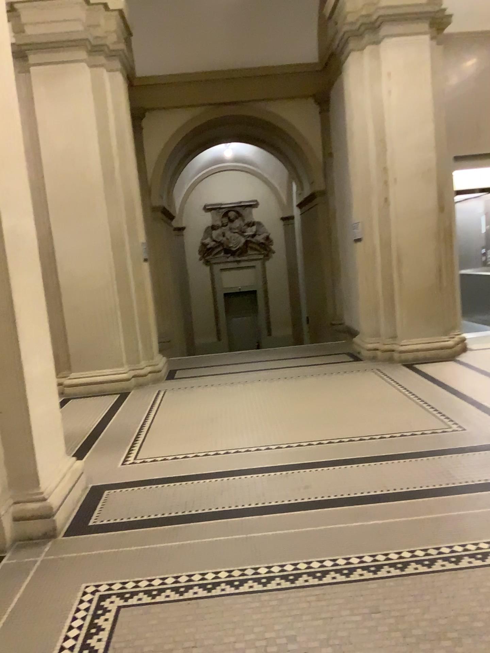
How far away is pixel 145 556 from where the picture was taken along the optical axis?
9.08ft

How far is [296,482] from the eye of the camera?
11.5 ft

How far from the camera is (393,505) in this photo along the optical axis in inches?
120

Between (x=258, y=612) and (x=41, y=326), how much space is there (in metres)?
1.97

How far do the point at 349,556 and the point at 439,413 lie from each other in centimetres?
226

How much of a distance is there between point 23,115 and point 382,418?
138 inches

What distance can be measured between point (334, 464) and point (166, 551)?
141cm

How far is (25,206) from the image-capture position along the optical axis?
3.28 metres

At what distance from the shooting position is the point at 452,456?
12.1ft

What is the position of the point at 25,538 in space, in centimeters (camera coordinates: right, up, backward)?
(-121, -122, -301)

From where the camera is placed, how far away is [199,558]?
2697mm

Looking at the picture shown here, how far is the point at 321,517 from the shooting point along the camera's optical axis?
9.80 ft

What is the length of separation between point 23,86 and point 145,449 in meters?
2.76

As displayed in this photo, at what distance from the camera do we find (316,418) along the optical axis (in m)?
4.79

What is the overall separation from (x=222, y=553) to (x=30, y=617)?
905 millimetres

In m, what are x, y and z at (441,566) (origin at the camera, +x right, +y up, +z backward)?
(0.89, -1.12, -2.44)

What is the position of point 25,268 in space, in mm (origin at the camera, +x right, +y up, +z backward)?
(-1301, 307, -3225)

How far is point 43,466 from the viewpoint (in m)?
3.23
